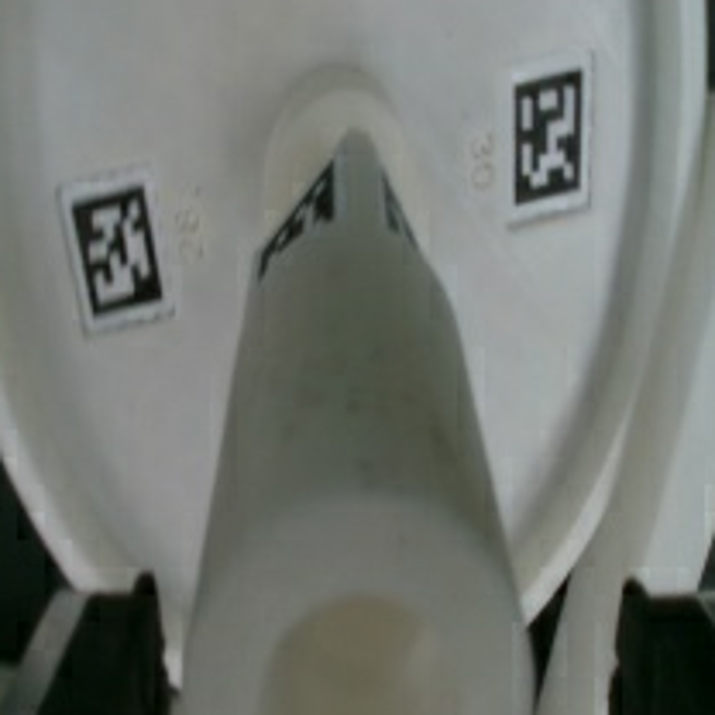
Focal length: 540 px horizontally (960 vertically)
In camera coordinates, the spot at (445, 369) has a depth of 75mm.
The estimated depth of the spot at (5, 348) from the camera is 147mm.
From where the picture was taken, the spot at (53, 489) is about 158mm away.
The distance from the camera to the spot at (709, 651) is 71mm.
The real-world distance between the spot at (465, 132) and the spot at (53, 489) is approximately 132mm.
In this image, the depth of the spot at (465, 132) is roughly 155mm.
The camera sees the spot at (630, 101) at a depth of 156mm.
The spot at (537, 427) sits 179mm from the camera.
